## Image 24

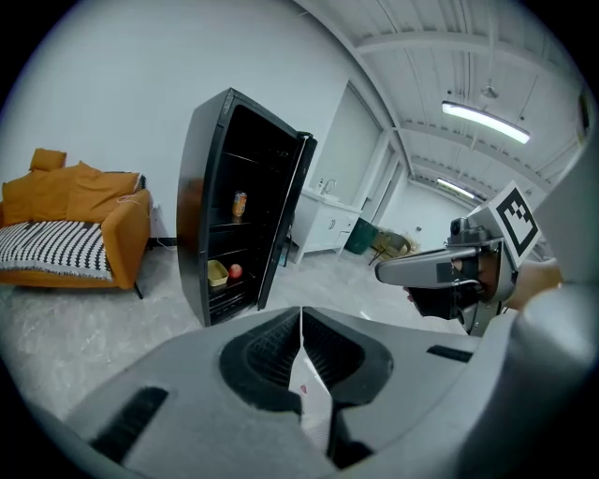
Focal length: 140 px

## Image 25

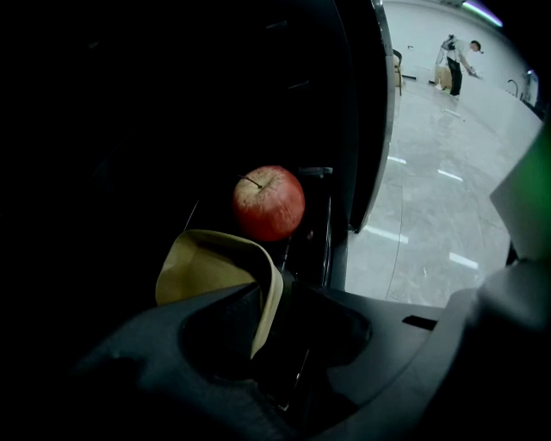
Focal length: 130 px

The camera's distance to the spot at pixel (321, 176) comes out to 19.1 cm.
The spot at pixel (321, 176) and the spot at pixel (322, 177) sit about 0.3 cm from each other.
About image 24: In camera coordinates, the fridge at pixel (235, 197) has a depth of 65.2 cm.
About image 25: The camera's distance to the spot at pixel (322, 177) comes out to 19.0 cm.
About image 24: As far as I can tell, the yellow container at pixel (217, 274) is 70.9 cm from the camera.
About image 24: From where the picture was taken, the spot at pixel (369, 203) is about 381.3 cm away.
